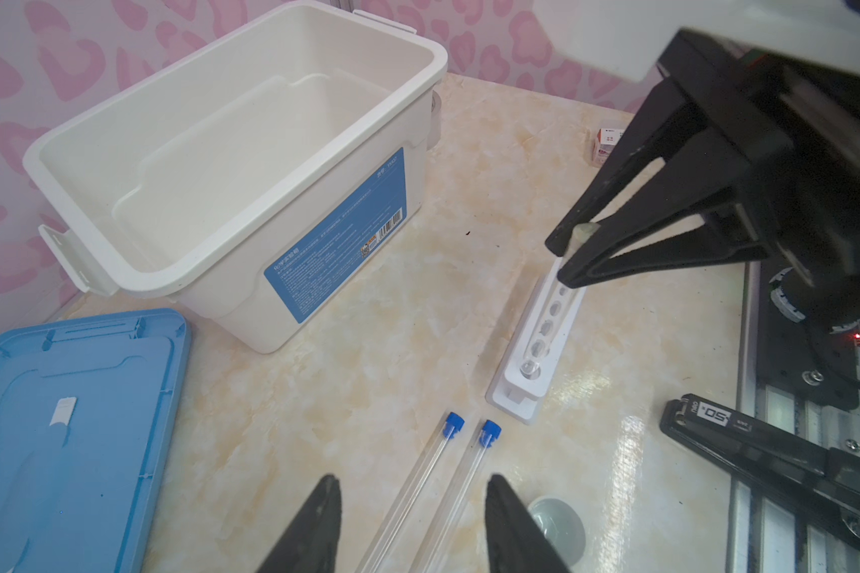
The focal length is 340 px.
**Question:** What's the approach distance from the fingertips to the blue cap @ x=454, y=421? Answer in centimeters. Leave out the unit.
**Answer:** 16.8

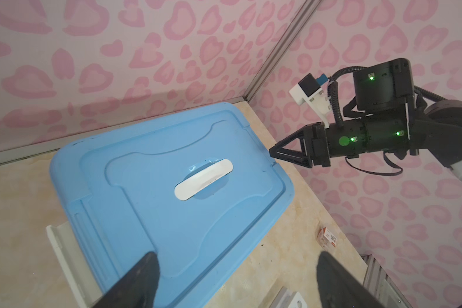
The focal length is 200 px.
**Question:** What's the approach distance from the fingertips to the white handle? Answer in centimeters. Leave out the unit.
**Answer:** 18.8

